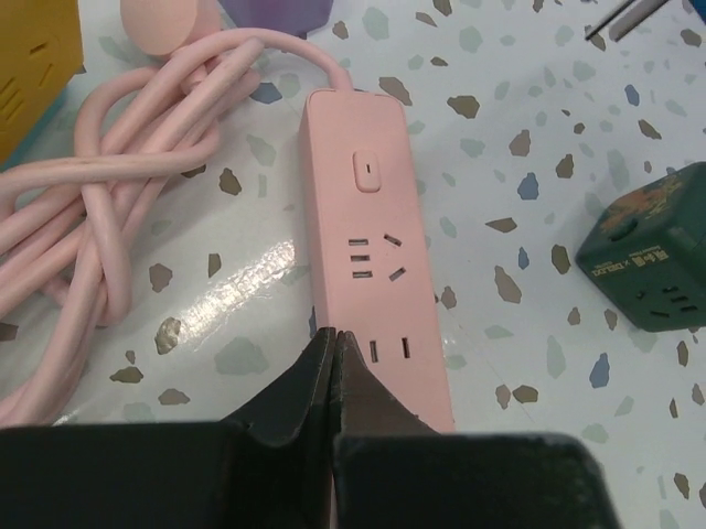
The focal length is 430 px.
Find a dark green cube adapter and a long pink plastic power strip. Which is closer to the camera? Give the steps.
Dark green cube adapter: pixel (643, 254), depth ≈ 19.3 cm
Long pink plastic power strip: pixel (166, 135), depth ≈ 13.8 cm
Comparison: 13.8 < 19.3
Closer to the camera: long pink plastic power strip
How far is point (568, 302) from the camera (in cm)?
22.2
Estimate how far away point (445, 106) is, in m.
0.229
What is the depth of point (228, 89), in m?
0.155
